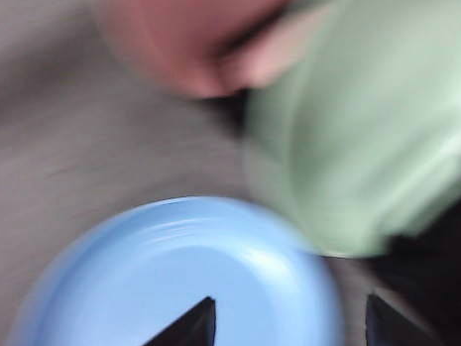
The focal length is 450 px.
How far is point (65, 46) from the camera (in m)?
0.402
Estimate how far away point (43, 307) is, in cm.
31.8
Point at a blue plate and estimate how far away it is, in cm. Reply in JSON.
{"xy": [164, 255], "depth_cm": 33.2}
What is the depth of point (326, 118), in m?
0.279
